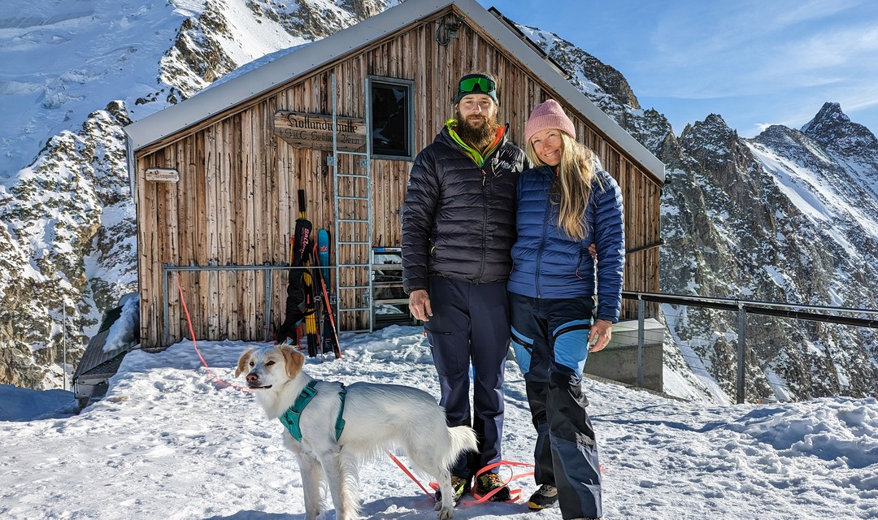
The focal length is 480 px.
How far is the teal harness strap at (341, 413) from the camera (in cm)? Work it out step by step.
Edge pixels: (343, 384), (337, 441)
Real size ≈ 27.5 cm
Size in pixels = √((343 − 337)² + (441 − 384)²) = 57 px
Distance from the camera = focal length × real size / size in pixels = 480 × 27.5 / 57 = 231.6 cm
